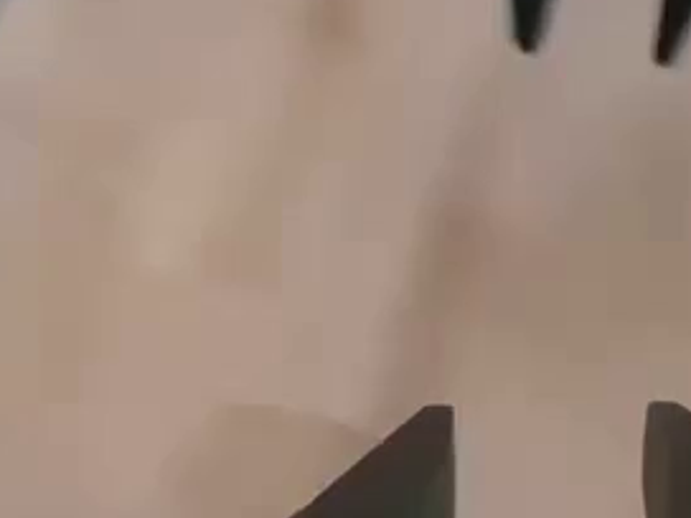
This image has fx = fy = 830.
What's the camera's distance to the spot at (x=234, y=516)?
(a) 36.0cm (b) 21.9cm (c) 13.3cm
b

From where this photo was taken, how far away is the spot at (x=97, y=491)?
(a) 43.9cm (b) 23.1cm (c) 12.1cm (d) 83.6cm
b

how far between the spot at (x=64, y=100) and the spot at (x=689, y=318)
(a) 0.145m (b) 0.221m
b

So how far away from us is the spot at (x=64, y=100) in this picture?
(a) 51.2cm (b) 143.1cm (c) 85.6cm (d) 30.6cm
d

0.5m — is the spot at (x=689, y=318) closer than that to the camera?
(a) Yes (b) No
a

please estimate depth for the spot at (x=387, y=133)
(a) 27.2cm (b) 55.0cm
a

